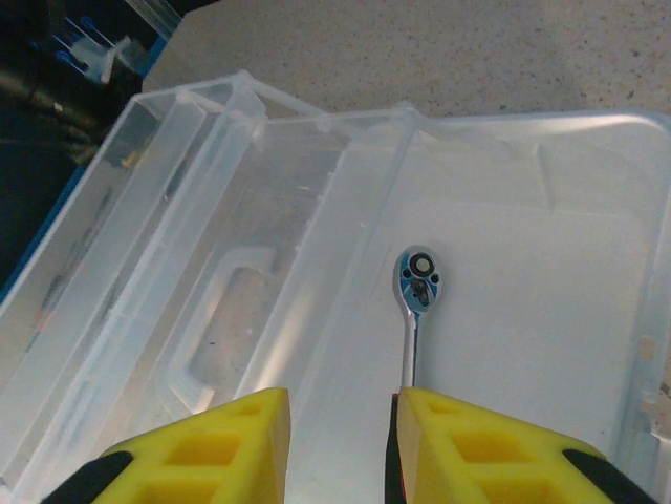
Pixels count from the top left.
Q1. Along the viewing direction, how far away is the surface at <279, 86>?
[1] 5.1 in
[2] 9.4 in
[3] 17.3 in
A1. 3

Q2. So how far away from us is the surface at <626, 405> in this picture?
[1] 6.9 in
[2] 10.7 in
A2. 1

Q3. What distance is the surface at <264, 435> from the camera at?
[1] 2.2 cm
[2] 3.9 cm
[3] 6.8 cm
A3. 3

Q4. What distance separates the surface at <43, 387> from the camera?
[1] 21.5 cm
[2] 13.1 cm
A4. 1

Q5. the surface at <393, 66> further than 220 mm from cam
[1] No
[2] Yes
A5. 2

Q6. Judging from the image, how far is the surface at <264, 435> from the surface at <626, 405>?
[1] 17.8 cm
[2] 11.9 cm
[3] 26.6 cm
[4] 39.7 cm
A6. 1

